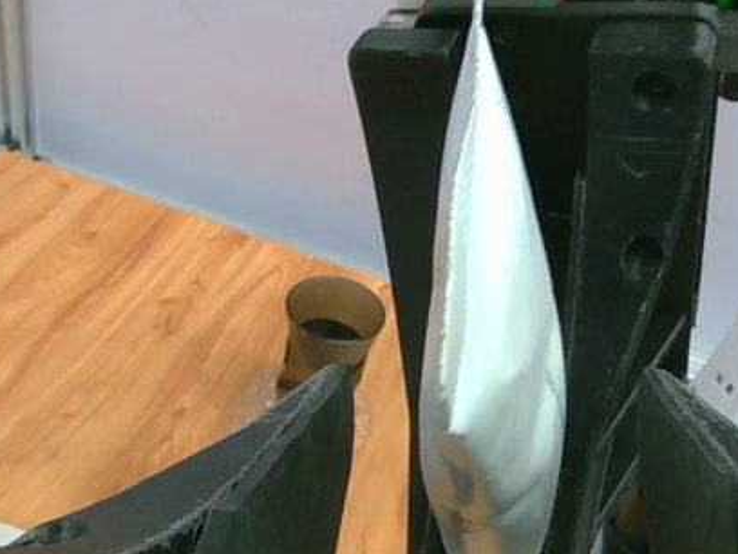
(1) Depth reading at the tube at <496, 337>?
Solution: 0.116 meters.
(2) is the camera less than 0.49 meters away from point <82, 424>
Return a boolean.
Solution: False
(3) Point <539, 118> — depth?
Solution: 0.162 meters.
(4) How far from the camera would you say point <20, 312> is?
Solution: 0.748 meters.
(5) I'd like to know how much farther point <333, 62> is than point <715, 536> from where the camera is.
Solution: 0.755 meters.
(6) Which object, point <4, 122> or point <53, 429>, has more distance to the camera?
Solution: Point <4, 122>.
